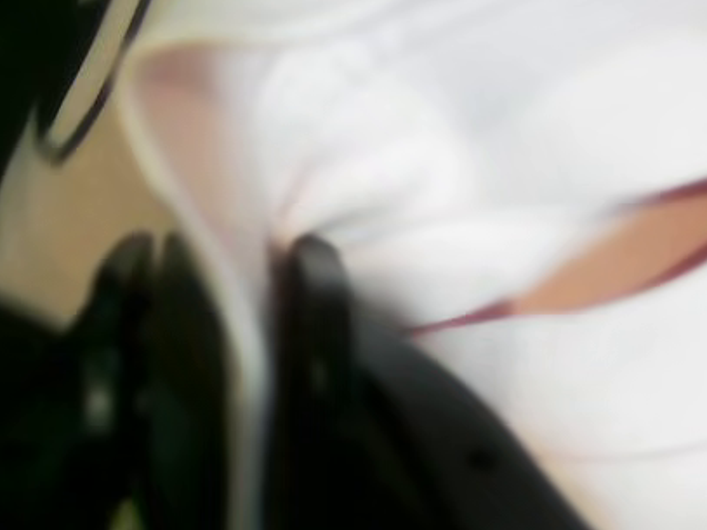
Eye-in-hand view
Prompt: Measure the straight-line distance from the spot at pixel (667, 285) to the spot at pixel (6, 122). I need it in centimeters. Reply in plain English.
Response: Straight-line distance, the spot at pixel (667, 285) to the spot at pixel (6, 122): 14.8 cm.

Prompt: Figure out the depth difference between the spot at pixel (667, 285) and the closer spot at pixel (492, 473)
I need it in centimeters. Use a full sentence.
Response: From the viewpoint, the spot at pixel (667, 285) is farther than the spot at pixel (492, 473) by approximately 6.0 cm.

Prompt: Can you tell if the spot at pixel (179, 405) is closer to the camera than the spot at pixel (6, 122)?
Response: Yep

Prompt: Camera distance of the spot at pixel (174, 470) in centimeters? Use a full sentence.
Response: The distance from the camera to the spot at pixel (174, 470) is 8.9 cm.

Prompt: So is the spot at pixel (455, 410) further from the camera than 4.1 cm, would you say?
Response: Yep

